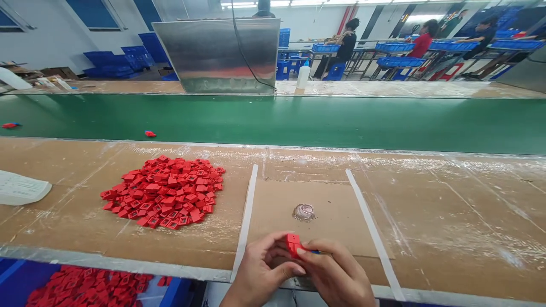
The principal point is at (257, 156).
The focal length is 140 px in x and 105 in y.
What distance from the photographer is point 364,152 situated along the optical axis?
1.530 feet

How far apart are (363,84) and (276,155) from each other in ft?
3.883

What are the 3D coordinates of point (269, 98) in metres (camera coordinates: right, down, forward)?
(0.077, -0.480, 0.854)

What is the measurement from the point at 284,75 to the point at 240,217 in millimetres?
3970

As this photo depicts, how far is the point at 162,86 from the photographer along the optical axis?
1072 mm

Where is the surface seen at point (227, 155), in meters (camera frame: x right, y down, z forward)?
(-0.102, -0.004, 0.462)

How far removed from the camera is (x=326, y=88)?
0.968 m

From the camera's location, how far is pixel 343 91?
909 mm

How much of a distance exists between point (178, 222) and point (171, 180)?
0.121 m

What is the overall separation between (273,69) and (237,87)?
0.252m

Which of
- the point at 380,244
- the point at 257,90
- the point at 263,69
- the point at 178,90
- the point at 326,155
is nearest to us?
the point at 380,244

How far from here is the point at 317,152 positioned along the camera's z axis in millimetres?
463

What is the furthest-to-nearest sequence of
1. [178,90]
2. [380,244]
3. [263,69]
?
[178,90] → [263,69] → [380,244]

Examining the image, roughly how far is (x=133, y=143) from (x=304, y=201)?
672 millimetres

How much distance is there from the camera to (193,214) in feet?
1.000

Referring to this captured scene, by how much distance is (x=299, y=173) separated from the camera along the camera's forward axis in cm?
40.0

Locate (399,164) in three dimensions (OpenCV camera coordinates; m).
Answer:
(0.445, 0.036, 0.425)

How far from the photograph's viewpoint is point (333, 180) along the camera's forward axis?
38.0 centimetres

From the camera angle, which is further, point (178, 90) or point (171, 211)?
point (178, 90)

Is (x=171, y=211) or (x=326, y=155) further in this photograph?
(x=326, y=155)

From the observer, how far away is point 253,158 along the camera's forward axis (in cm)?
44.5

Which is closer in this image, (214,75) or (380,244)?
(380,244)

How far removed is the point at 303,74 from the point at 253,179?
0.972 meters
